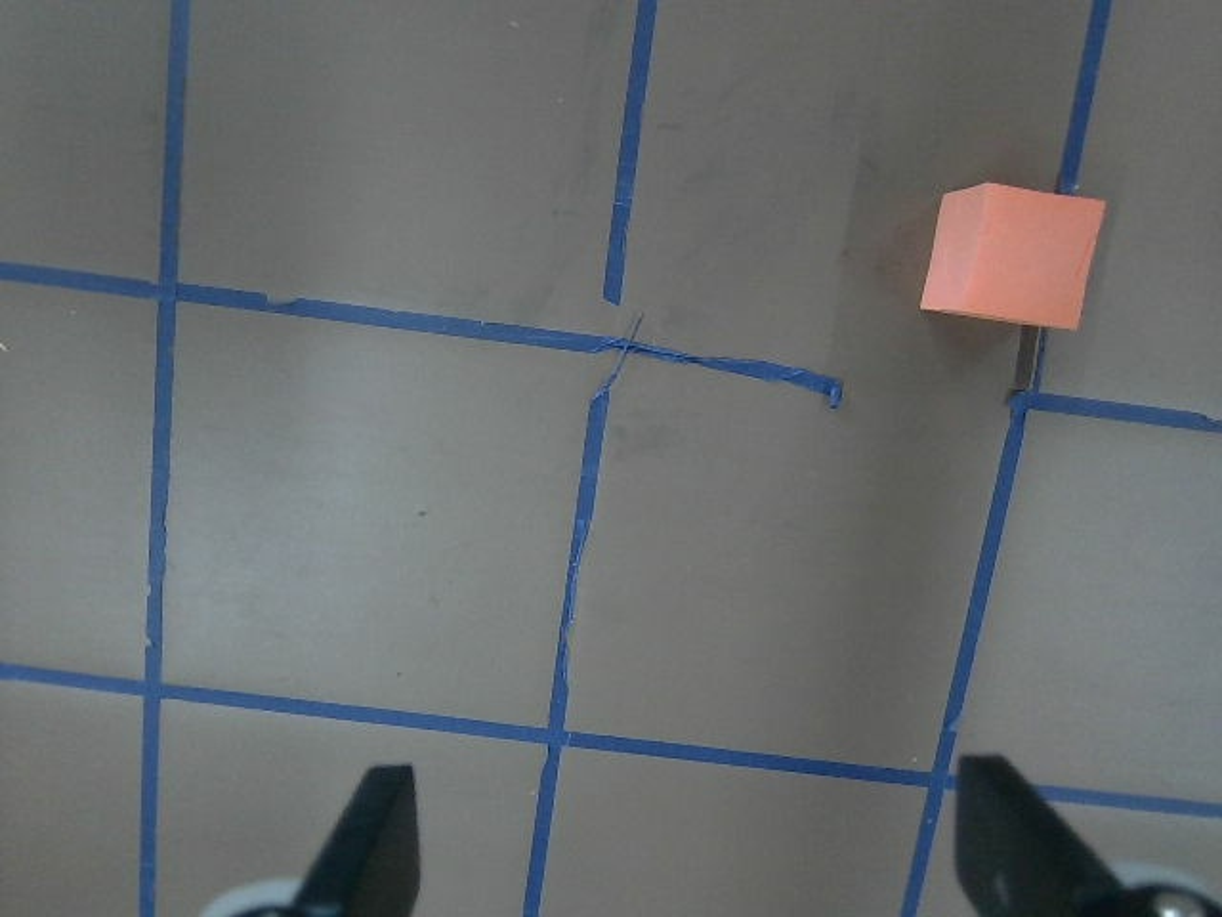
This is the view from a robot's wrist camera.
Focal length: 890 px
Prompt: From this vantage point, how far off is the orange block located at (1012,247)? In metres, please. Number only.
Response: 0.427

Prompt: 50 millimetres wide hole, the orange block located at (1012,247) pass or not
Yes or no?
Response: no

